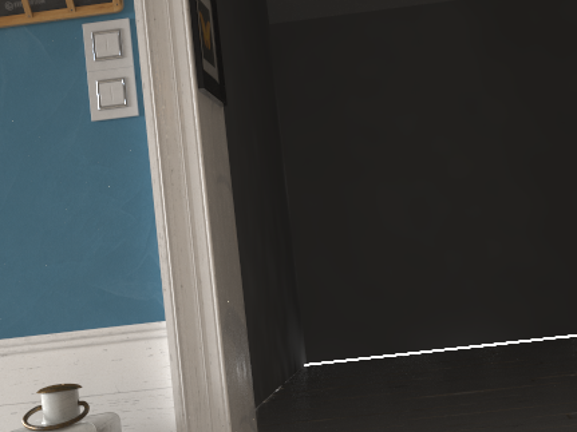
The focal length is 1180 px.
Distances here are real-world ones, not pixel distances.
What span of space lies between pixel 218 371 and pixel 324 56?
6.31 m

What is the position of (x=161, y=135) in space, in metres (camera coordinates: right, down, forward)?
(-0.32, -0.21, 3.02)

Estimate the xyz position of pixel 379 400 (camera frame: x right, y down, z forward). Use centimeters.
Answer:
(46, 93, 599)

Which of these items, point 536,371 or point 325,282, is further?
point 325,282

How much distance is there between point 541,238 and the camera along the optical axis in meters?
8.84

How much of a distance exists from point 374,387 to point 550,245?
2716 millimetres

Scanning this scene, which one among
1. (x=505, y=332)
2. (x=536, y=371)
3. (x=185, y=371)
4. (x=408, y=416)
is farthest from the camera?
(x=505, y=332)

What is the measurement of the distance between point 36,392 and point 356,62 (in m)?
6.51

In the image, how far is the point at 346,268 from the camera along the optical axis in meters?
9.00

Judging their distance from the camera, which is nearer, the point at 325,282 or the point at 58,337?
the point at 58,337

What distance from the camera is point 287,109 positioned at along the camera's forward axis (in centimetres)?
910

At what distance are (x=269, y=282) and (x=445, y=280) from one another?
1980 millimetres

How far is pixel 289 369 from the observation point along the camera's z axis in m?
7.93

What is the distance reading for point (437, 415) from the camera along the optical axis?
5.17 m

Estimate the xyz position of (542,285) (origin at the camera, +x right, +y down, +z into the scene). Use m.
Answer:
(1.90, 0.52, 8.83)

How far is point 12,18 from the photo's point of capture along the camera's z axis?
310cm

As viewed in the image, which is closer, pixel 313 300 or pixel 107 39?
pixel 107 39

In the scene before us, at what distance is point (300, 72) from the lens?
29.8 ft

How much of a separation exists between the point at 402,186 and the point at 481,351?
1.44 meters

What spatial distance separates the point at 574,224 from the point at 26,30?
6395mm

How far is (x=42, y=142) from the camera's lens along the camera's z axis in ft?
10.2

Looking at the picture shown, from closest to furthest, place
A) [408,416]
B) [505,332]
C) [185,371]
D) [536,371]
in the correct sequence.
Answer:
[185,371], [408,416], [536,371], [505,332]

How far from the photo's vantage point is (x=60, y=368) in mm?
3067
